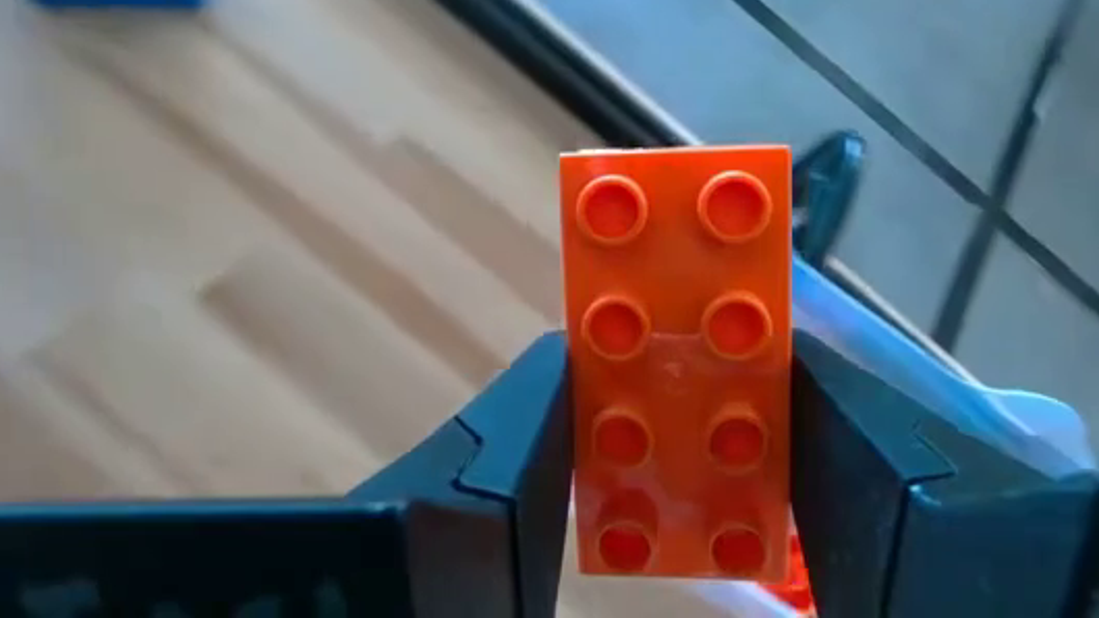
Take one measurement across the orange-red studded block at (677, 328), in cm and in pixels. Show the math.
Real size ≈ 6.0 cm
Endpoints: (674, 150), (682, 575)
Apparent size = √((682 - 674)² + (575 - 150)²) = 425 px
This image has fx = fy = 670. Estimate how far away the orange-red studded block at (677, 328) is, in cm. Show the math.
Distance = focal length · real size / apparent size = 670 · 6.0 / 425 = 9.5 cm
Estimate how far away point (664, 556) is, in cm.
9.6
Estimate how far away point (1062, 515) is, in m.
0.04
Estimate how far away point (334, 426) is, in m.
0.26
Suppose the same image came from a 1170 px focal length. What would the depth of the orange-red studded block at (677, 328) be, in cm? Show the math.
Distance = focal length · real size / apparent size = 1170 · 6.0 / 425 = 16.5 cm
